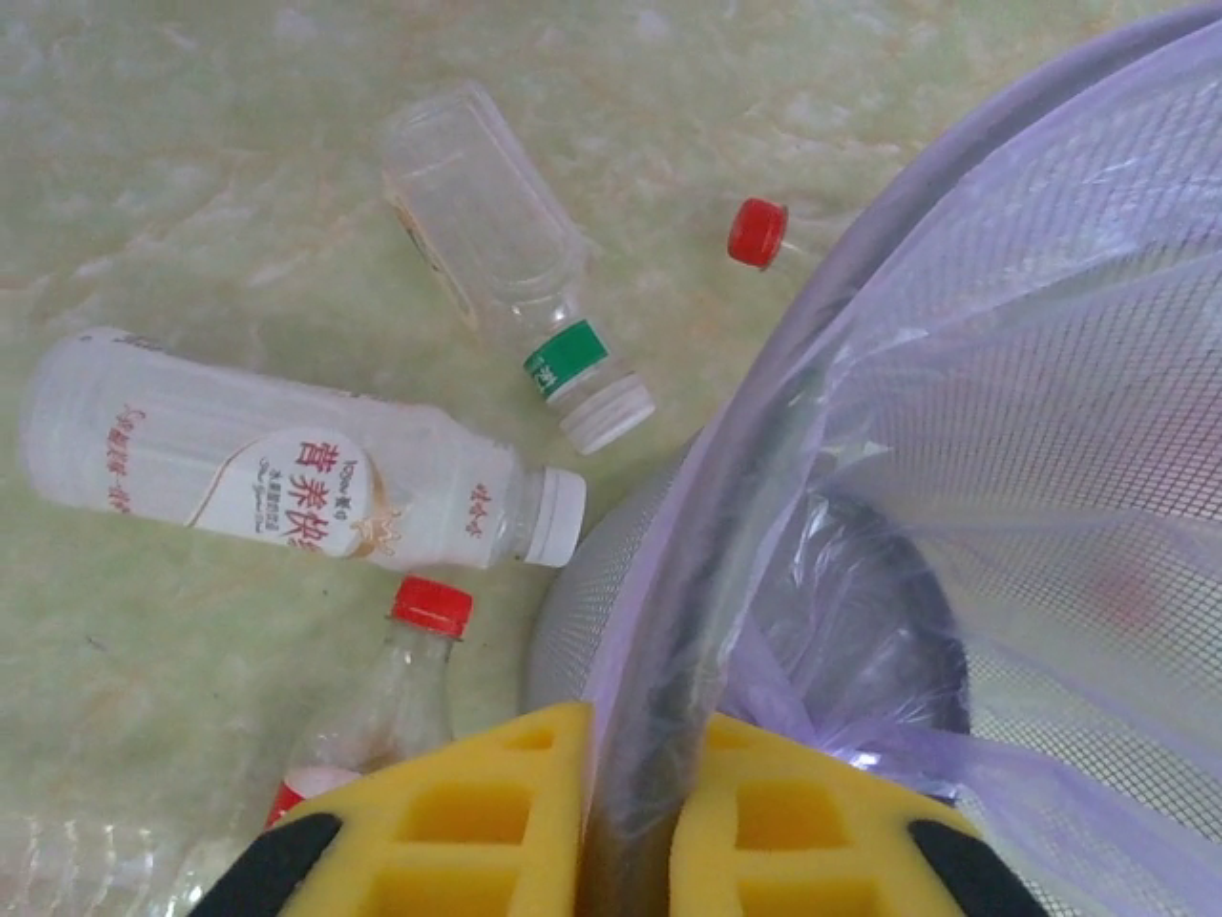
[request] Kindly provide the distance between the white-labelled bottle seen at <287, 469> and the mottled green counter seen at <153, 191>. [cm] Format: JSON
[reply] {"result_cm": 16.4}
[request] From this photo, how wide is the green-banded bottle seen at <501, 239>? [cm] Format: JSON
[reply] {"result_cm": 5.9}
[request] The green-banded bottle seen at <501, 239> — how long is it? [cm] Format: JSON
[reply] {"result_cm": 16.5}
